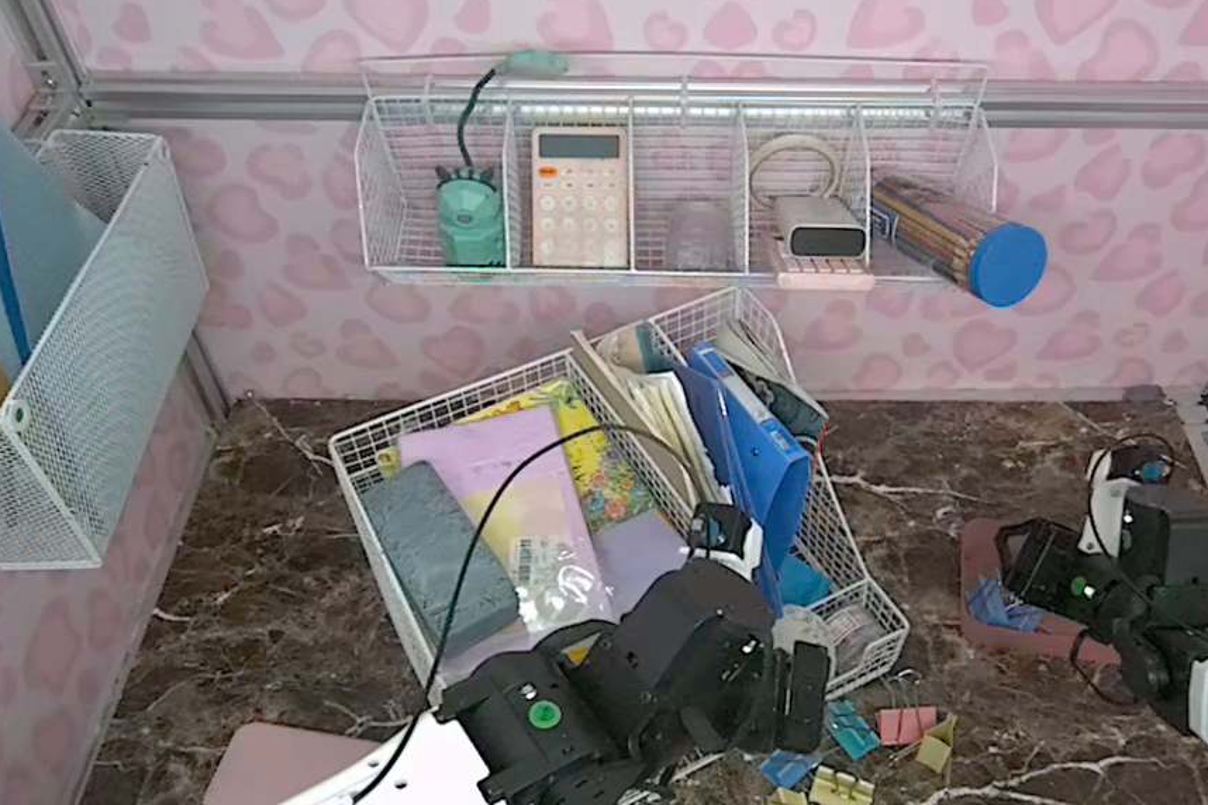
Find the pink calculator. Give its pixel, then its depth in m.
(580, 207), 0.966 m
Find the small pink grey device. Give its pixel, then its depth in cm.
(827, 254), 90.9 cm
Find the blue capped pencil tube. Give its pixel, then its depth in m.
(1005, 265), 0.850 m
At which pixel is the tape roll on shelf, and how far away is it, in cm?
(782, 141), 97.1 cm
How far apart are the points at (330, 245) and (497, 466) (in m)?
0.397
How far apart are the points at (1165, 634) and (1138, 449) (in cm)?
19.5
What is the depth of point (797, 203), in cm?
102.2
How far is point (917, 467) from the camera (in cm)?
116.6
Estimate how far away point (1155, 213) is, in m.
1.084
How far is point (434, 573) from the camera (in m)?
0.774
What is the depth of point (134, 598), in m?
1.114
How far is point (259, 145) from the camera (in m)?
1.025
